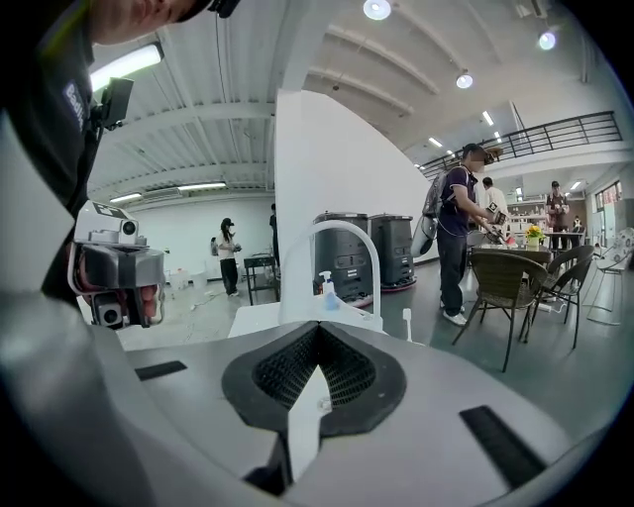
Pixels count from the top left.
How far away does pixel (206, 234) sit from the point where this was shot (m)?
3.90 meters, roughly.
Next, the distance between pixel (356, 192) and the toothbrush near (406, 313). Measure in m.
Straight line: 2.36 meters.
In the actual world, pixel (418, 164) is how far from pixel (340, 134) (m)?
That's roughly 6.06 meters.
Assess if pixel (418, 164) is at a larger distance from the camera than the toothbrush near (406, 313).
yes
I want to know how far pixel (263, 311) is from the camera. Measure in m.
0.62 meters.
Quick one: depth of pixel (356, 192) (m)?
Estimated at 2.33 meters.
